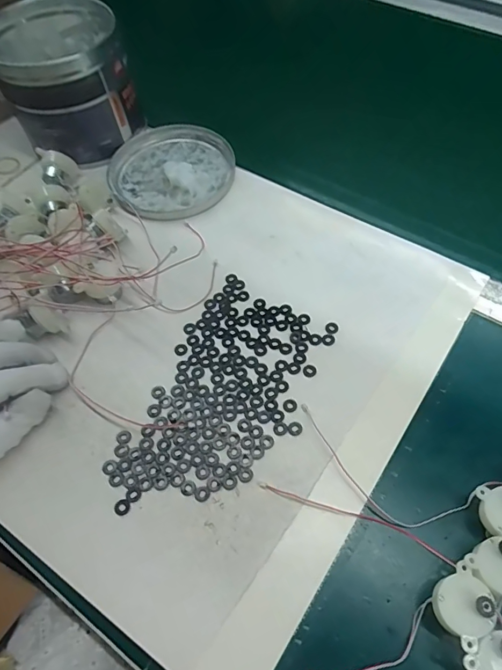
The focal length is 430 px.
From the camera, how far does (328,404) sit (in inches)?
12.58

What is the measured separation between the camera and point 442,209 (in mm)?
1083

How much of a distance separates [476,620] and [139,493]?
221 mm

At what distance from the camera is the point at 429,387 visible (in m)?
0.320

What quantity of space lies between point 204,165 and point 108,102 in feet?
0.343

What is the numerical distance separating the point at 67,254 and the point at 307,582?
1.030ft

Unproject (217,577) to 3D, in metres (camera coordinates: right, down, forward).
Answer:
(-0.021, 0.157, 0.261)

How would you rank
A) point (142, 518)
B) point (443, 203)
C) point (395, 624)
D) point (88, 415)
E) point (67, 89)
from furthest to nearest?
point (443, 203) → point (67, 89) → point (88, 415) → point (142, 518) → point (395, 624)

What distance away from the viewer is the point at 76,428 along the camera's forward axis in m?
0.326

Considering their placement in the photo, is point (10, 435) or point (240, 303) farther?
point (240, 303)

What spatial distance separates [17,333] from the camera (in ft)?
1.143

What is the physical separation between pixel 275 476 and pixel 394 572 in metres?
0.098

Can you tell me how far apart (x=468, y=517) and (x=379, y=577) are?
0.072 m

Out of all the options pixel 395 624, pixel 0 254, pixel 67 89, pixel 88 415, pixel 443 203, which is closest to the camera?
pixel 395 624

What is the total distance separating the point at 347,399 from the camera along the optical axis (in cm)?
32.1

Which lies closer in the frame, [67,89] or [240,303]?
[240,303]

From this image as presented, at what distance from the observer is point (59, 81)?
413mm

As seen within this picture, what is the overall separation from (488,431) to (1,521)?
349 mm

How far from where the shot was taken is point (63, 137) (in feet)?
1.494

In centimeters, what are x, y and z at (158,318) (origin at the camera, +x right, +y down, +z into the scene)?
(-7.8, -1.1, 37.4)

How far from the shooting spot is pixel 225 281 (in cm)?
38.9

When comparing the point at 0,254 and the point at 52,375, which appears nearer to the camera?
the point at 52,375

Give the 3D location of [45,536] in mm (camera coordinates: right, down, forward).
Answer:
(-137, 137, 284)
